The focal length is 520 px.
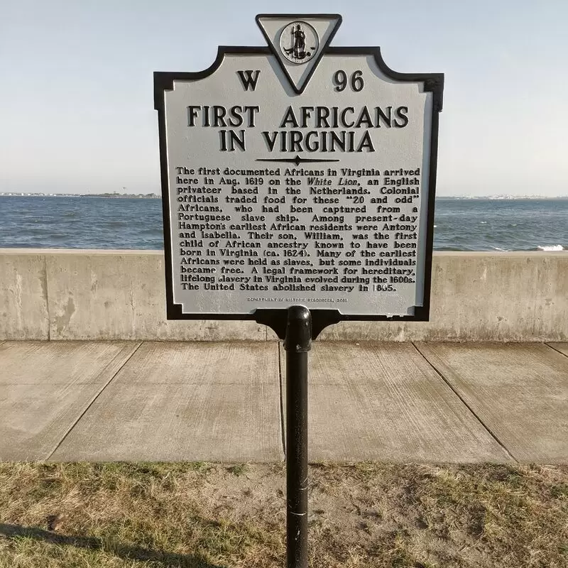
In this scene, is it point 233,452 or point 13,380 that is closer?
point 233,452

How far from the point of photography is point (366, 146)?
7.68 feet

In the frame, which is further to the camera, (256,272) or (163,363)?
(163,363)

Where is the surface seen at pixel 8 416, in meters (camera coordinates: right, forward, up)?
(-2.08, 3.96, -1.00)

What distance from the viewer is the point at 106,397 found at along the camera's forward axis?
4281 mm

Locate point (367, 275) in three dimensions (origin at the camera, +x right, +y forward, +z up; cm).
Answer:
(39, 247, 4)

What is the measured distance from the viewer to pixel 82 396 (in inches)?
169

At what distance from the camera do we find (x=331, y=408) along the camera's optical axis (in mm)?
4113

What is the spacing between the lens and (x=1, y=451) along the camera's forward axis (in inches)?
135

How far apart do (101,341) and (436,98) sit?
456 centimetres

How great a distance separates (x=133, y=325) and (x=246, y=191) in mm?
3710

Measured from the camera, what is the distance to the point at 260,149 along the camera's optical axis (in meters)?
2.35

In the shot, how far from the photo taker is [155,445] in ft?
11.5

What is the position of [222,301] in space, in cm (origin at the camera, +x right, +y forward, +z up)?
(-29, 251, -8)

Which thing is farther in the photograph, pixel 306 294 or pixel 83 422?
pixel 83 422

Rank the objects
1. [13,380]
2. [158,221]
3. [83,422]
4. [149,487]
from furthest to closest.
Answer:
[158,221], [13,380], [83,422], [149,487]

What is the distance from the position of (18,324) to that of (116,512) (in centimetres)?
355

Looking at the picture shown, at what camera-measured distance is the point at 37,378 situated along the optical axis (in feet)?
15.4

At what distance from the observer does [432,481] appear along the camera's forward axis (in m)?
3.10

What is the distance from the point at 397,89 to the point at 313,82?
14.6 inches

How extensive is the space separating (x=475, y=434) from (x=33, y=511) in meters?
2.82

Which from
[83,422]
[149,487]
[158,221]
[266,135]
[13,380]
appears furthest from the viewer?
[158,221]

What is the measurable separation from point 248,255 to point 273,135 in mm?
558
